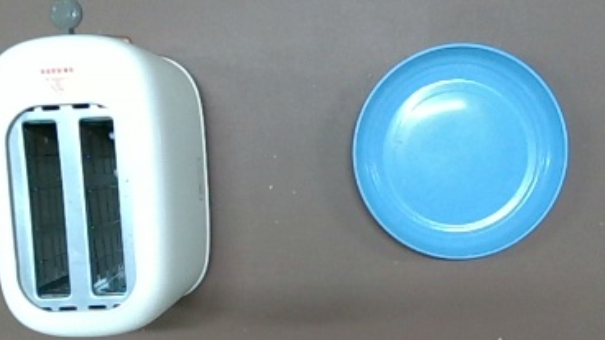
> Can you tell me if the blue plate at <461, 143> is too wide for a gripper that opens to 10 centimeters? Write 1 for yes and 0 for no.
1
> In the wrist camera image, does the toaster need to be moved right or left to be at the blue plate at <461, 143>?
right
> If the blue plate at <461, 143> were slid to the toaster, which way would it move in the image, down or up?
down
